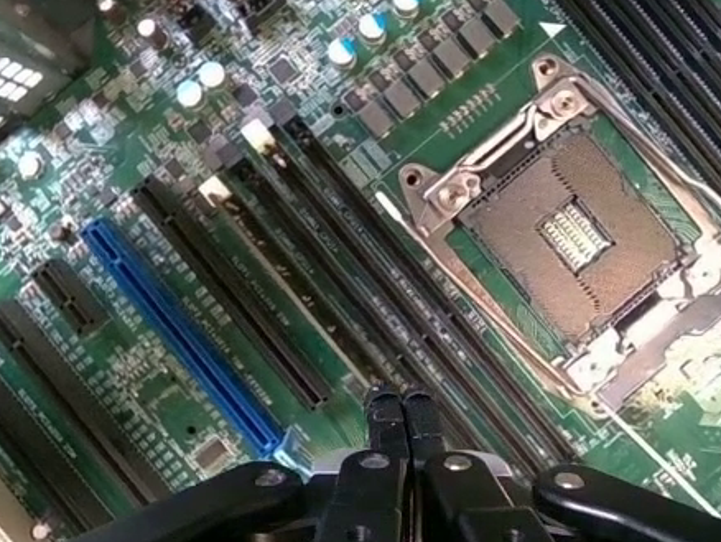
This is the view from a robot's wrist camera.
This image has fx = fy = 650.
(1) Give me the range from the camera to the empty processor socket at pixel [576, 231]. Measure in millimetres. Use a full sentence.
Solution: The empty processor socket at pixel [576, 231] has a depth from the camera of 210 mm.
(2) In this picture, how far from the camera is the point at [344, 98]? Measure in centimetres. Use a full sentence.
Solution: Looking through the camera, the point at [344, 98] is about 20.8 cm away.
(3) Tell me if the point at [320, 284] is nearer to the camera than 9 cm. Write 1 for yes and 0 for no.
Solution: 0
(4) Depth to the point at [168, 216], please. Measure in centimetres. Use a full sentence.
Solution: The point at [168, 216] lies at roughly 20.0 cm from the camera.
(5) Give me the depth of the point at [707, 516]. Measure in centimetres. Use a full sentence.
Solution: In camera coordinates, the point at [707, 516] has a depth of 9.4 cm.
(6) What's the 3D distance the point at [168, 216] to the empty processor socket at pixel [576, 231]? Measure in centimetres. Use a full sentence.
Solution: The distance separating the point at [168, 216] and the empty processor socket at pixel [576, 231] is roughly 13.0 cm.
